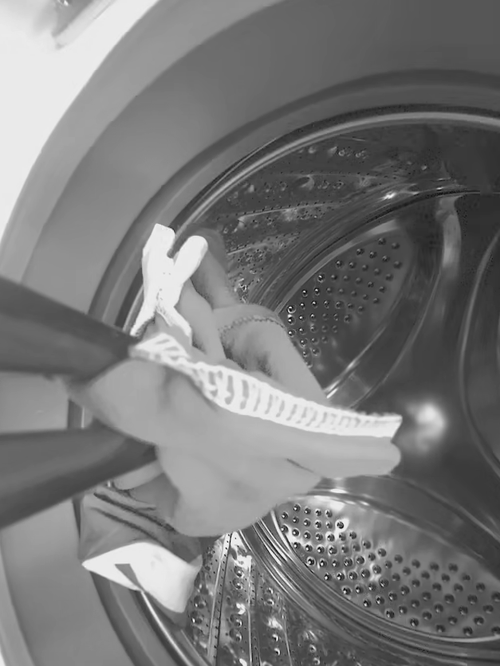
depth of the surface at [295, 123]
0.22 meters

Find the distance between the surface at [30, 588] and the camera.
0.18 meters

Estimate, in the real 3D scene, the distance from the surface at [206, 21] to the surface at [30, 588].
0.27 meters

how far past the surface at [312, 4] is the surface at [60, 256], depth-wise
0.07 meters

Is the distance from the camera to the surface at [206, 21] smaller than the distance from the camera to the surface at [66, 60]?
yep

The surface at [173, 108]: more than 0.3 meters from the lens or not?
nope

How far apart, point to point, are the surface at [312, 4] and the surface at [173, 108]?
0.07 meters

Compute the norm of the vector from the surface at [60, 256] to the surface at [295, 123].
0.14 meters

